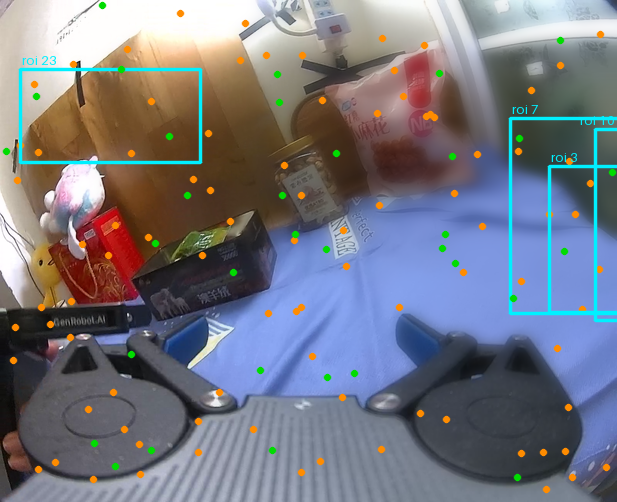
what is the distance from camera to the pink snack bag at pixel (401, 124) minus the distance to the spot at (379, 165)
-7.9 cm
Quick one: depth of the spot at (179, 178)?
57.3 cm
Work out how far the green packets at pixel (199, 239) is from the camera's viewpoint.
41.5 cm
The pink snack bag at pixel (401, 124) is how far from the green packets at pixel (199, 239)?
35.9 cm
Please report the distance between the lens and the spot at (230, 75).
48.0 cm
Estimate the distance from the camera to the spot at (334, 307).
29.1 cm
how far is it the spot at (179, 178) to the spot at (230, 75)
24.5 cm
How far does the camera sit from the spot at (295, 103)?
52.3 cm
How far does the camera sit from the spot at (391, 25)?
44.7 cm
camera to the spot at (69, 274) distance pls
51.9 cm
